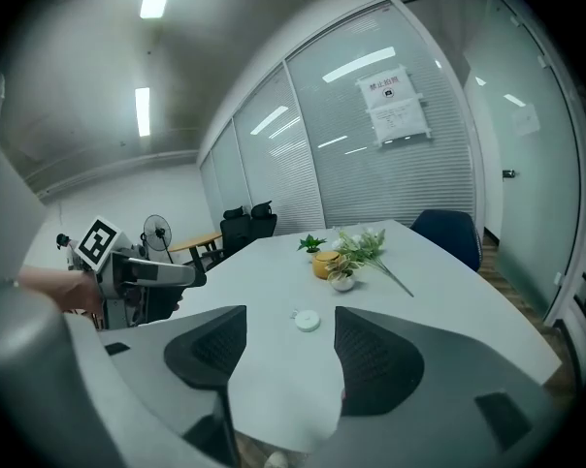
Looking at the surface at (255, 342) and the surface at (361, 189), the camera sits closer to the surface at (255, 342).
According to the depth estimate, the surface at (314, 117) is 1008 millimetres from the camera.
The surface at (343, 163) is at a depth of 1007 millimetres.
